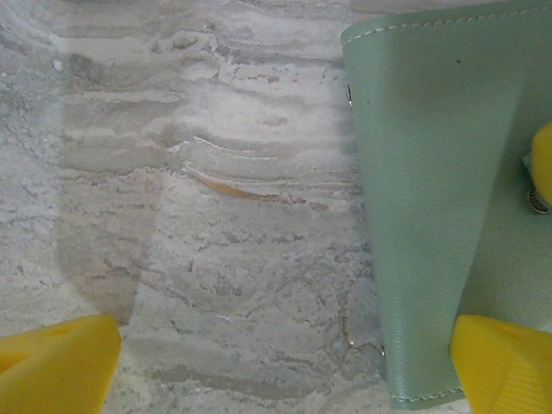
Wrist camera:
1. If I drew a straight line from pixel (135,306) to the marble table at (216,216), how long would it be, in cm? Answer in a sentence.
Measured point to point, pixel (135,306) and the marble table at (216,216) are 3.5 centimeters apart.
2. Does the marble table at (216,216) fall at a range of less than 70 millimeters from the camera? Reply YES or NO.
NO
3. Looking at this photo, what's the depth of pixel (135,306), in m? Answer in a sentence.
The estimated depth of pixel (135,306) from the camera is 0.098 meters.
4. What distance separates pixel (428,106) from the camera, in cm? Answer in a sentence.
The range from the camera to pixel (428,106) is 8.2 centimeters.
